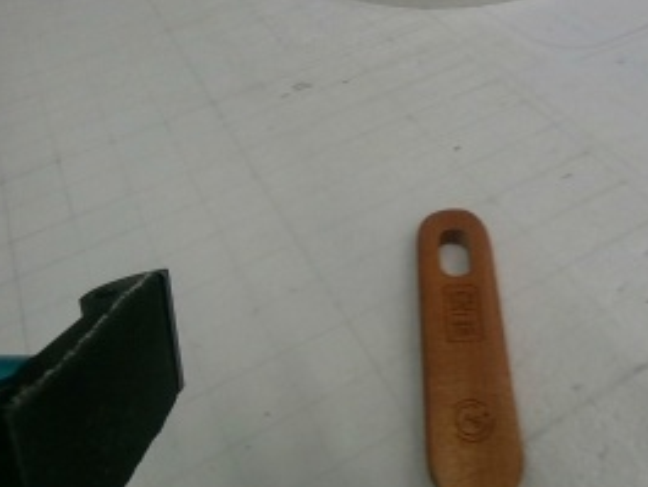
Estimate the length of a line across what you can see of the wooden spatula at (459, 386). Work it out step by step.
True size ≈ 2.4 cm
Edge pixels: (425, 388), (513, 384)
Size in the image = √((513 - 425)² + (388 - 384)²) = 88 px
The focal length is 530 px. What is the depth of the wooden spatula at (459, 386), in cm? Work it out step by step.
Distance from the camera = focal length · true size / size in the image = 530 · 2.4 / 88 = 14.5 cm
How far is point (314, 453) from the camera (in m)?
0.146
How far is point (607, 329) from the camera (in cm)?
16.1
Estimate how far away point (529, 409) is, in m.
0.148
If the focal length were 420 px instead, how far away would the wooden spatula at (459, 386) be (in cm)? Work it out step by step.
Distance from the camera = focal length · true size / size in the image = 420 · 2.4 / 88 = 11.5 cm
